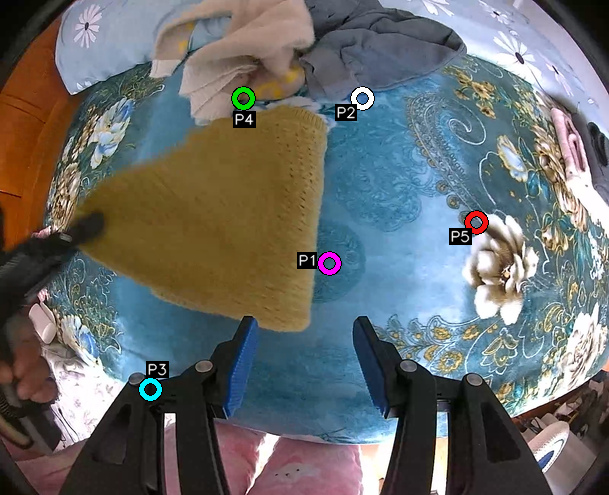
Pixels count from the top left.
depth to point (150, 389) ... 6.1 centimetres
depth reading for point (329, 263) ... 27.7 centimetres
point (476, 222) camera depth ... 25.2 centimetres
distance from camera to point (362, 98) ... 28.2 centimetres
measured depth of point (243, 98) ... 30.4 centimetres
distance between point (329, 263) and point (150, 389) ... 23.6 centimetres
